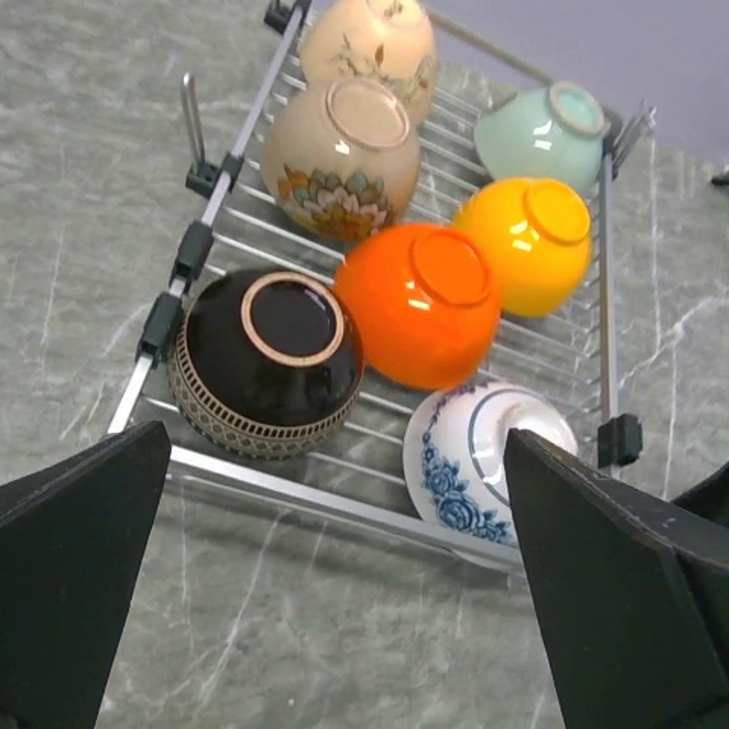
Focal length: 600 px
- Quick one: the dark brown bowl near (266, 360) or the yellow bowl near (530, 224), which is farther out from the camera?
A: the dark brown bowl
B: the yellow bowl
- B
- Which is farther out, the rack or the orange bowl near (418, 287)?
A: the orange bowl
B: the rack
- B
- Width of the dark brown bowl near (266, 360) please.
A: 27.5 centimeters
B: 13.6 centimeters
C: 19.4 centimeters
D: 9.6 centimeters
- D
